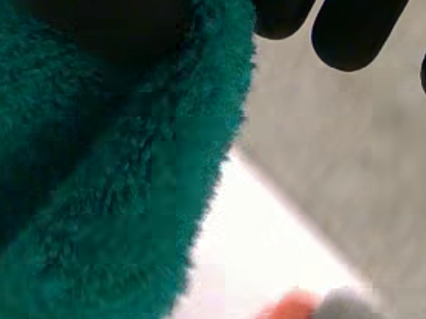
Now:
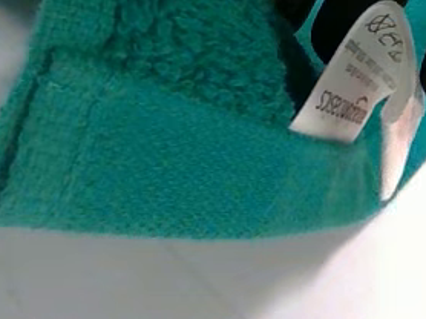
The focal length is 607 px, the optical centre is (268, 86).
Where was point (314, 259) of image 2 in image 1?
out of view
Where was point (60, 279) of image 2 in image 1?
out of view
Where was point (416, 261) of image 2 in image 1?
out of view
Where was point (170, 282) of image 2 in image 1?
out of view
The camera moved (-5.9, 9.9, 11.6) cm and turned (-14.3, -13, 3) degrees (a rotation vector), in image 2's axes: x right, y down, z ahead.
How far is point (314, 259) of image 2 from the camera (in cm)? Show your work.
Same point in image 1: out of view, so can't triangulate
Estimated depth ~ 16.3 cm
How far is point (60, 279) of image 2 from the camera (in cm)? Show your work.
Same point in image 1: out of view, so can't triangulate
Estimated depth ~ 12.6 cm
